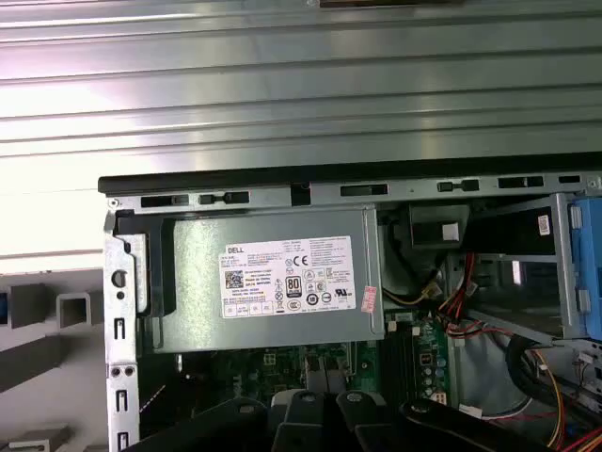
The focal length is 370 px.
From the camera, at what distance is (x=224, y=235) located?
0.216 m

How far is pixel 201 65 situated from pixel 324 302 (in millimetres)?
297

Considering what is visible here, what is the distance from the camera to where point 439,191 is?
21.2 centimetres

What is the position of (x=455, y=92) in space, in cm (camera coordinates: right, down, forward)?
(16.3, -14.6, 39.0)

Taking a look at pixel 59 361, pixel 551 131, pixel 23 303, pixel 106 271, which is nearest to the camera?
pixel 106 271

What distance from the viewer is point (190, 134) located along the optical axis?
381 millimetres

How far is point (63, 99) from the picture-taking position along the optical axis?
380mm

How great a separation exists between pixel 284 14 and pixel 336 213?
0.920ft

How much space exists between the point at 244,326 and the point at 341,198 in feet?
0.302

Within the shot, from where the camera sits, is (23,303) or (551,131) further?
(551,131)

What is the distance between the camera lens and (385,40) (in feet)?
1.283

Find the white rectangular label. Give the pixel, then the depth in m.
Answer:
(287,279), 0.216 m

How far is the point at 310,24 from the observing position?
0.390 meters

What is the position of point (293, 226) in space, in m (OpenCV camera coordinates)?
(-0.004, -0.003, 0.217)

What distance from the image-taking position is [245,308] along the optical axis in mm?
215

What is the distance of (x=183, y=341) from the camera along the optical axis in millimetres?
212

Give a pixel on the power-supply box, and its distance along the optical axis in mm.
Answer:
(269, 226), 217 mm

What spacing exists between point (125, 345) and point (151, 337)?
1.6cm

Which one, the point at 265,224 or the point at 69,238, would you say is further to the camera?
the point at 69,238
